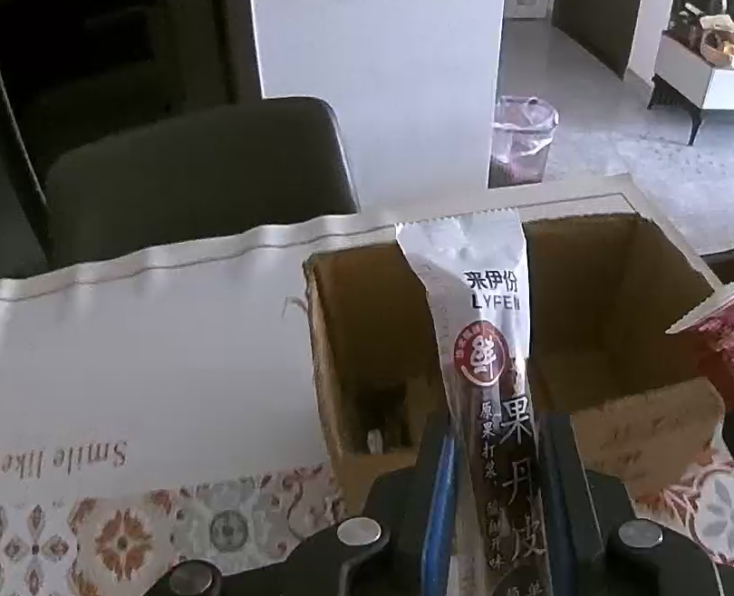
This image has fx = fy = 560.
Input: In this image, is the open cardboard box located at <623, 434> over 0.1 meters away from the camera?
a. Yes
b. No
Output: a
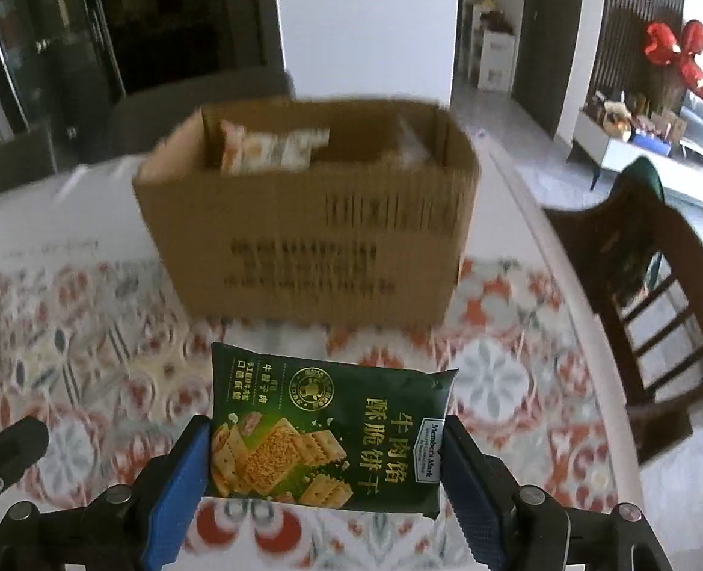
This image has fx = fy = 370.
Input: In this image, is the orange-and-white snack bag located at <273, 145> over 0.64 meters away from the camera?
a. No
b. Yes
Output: a
